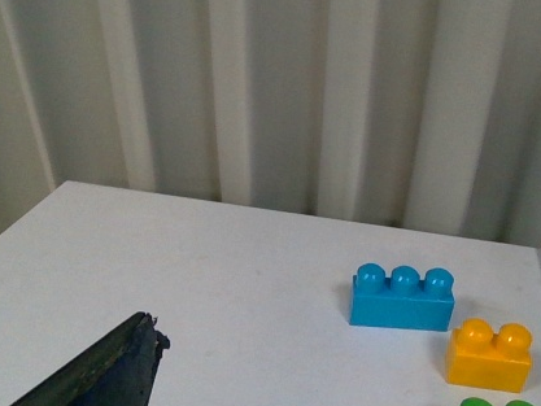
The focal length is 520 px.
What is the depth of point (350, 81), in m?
0.619
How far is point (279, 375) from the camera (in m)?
0.451
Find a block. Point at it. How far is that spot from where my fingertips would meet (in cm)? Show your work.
Where the fingertips would meet: pixel (369, 329), depth ~ 10.2 cm
Block: pixel (400, 300), depth ~ 48.8 cm
Forward = object depth - fingertip depth = 48.8 - 10.2 = 38.6 cm
Right of the fingertips ~ 6.8 cm
Down from the fingertips ~ 4.2 cm
Straight-line distance = sqrt(forward**2 + right**2 + down**2) = sqrt(38.6**2 + 6.8**2 + 4.2**2) = 39.4 cm
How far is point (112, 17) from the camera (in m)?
0.612
